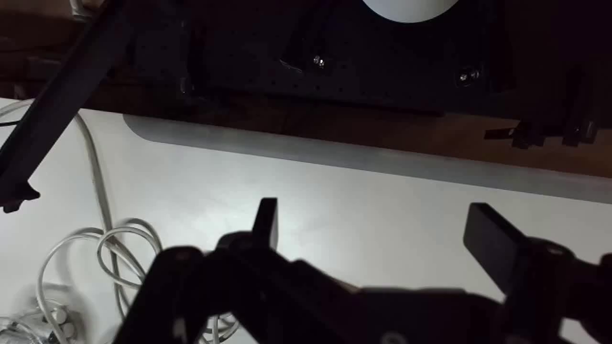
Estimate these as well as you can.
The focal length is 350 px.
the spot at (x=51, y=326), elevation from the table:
1.4 in
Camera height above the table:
19.9 in
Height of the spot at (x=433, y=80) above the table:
0.0 in
